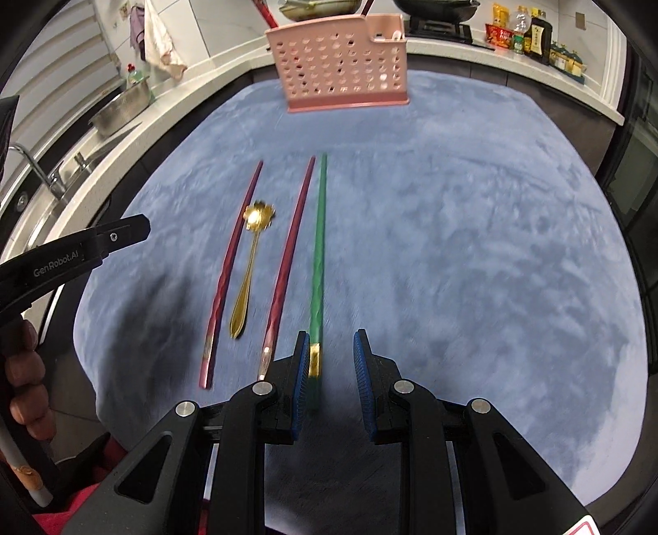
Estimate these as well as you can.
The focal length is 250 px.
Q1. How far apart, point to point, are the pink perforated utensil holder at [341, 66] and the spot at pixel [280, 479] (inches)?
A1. approximately 17.0 inches

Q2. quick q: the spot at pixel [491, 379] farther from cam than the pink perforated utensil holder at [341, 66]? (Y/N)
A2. N

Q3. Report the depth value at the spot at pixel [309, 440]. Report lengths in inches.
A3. approximately 5.0 inches

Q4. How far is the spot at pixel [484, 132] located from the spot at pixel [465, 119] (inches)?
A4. approximately 1.5 inches

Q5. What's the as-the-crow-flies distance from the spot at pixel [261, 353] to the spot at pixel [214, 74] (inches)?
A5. approximately 31.0 inches

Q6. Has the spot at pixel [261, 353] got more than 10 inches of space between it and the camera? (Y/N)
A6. N

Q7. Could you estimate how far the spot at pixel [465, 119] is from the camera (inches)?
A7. approximately 10.5 inches

